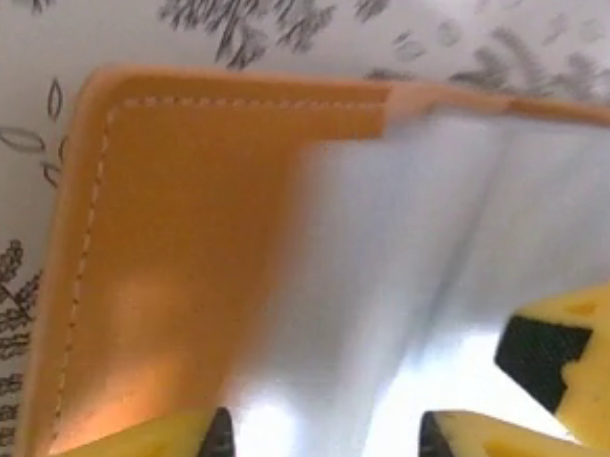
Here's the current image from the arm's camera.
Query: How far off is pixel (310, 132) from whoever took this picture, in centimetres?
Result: The distance from the camera to pixel (310, 132) is 13.4 centimetres.
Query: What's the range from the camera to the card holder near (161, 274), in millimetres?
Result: The range from the camera to the card holder near (161, 274) is 125 millimetres.
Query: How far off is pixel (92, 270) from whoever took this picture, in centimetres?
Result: From the viewpoint of this photo, pixel (92, 270) is 11.7 centimetres away.
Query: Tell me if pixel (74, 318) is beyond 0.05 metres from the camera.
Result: Yes
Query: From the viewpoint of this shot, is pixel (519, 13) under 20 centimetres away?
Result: Yes
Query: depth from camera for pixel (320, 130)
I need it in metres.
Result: Looking through the camera, pixel (320, 130) is about 0.136 metres away.
